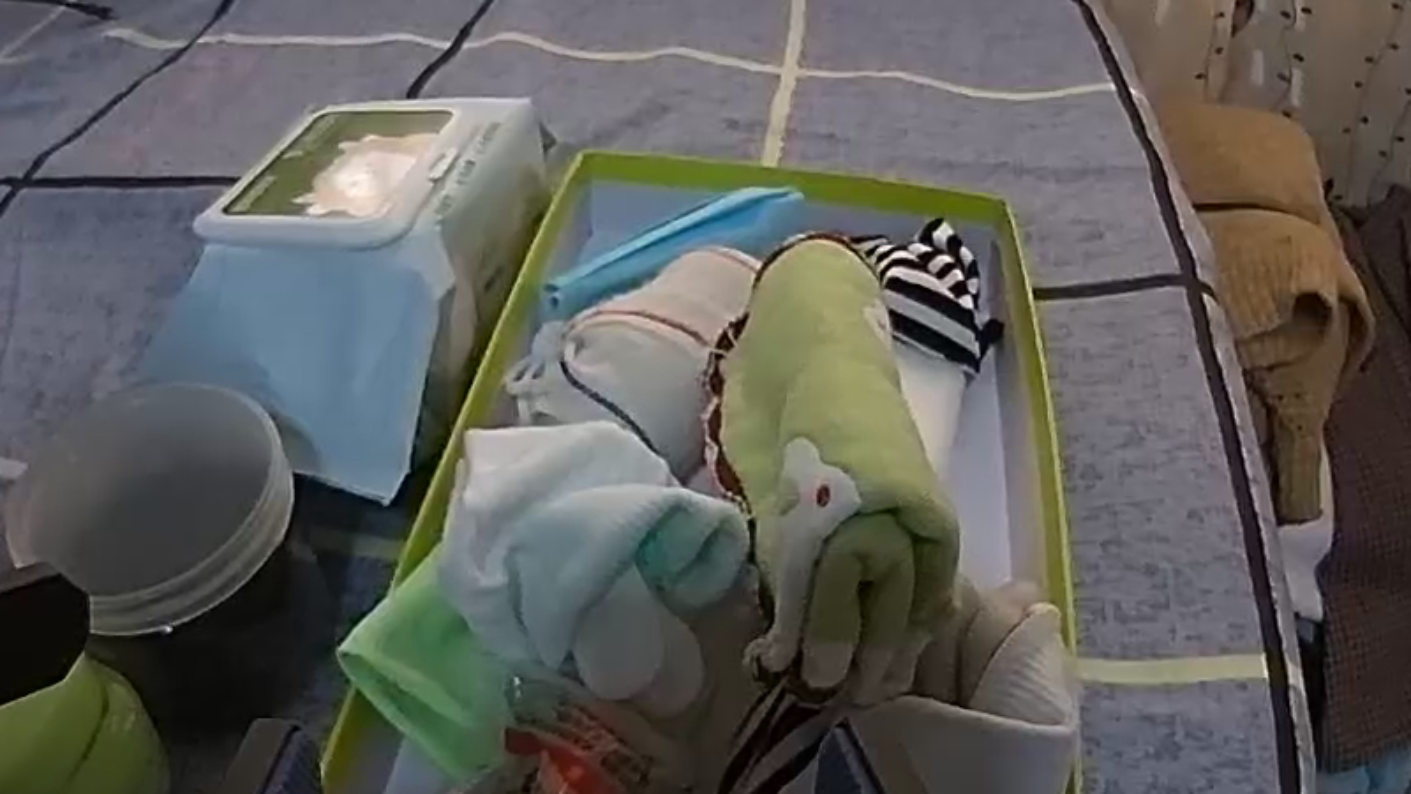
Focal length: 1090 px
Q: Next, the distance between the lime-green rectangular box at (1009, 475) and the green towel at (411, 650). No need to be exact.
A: 16 cm.
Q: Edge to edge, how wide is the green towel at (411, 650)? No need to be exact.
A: 3 cm.
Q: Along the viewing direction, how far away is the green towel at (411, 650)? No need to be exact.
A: 23 cm.
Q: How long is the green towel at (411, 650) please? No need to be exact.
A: 4 cm.
